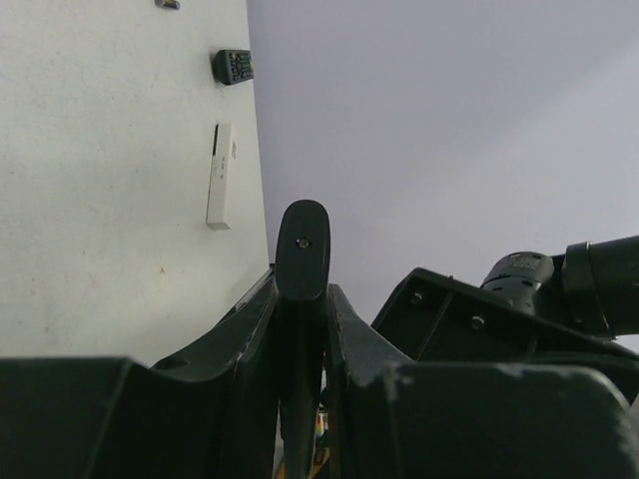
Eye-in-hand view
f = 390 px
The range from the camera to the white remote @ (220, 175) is 20.7 inches.
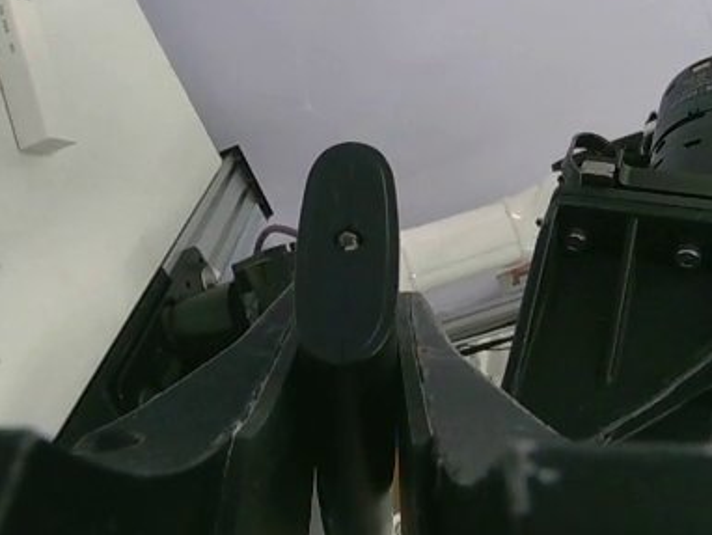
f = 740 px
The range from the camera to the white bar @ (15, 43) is 18.6 inches.
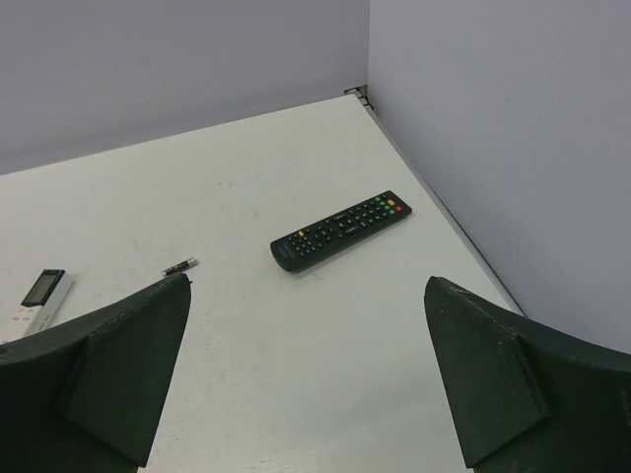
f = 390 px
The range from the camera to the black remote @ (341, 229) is 18.7 inches.
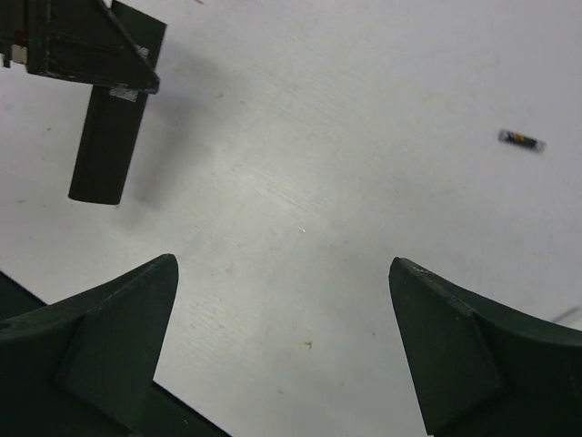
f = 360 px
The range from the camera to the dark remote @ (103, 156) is 10.8 inches.
